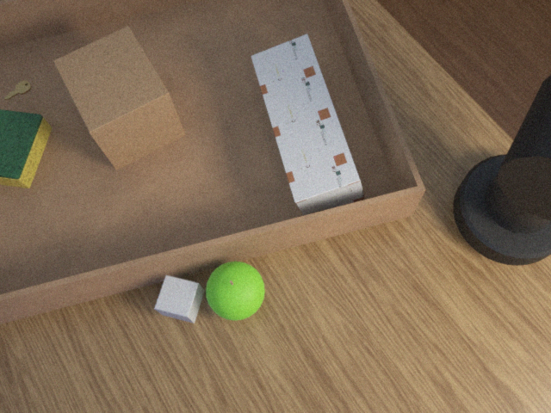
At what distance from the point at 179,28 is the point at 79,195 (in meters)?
0.276

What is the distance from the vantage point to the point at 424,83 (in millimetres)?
688

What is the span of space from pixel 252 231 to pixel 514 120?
1269mm

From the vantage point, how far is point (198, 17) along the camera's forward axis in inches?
29.29

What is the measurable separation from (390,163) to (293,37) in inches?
9.28

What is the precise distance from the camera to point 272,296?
1.934ft

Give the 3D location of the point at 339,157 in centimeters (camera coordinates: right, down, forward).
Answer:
(6.9, -5.3, 56.4)

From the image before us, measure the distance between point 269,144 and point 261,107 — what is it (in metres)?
0.057

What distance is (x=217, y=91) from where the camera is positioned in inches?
27.34

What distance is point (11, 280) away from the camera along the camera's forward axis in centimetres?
60.7

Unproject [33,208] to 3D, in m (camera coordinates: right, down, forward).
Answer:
(-0.297, 0.003, 0.641)

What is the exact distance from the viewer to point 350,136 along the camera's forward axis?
0.660 m

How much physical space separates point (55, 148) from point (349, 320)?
427 mm

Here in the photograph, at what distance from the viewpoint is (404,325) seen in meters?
0.571

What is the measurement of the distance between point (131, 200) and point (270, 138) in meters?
0.190

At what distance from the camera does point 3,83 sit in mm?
715

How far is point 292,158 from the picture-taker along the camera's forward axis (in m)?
0.577

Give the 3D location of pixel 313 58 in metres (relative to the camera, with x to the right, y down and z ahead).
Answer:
(0.045, -0.174, 0.612)
